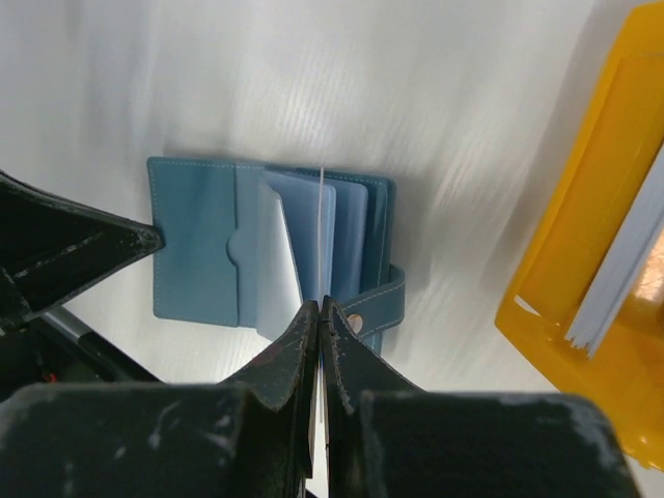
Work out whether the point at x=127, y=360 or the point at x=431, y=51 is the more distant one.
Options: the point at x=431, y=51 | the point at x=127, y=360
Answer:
the point at x=127, y=360
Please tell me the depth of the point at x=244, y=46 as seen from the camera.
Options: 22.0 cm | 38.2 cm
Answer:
22.0 cm
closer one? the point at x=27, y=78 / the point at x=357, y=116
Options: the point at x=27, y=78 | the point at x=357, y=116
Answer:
the point at x=357, y=116
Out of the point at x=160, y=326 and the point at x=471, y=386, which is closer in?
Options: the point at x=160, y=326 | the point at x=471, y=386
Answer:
the point at x=471, y=386
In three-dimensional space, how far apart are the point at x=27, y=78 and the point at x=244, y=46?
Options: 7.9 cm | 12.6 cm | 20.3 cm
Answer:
20.3 cm
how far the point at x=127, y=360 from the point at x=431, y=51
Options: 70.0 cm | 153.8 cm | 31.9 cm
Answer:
31.9 cm
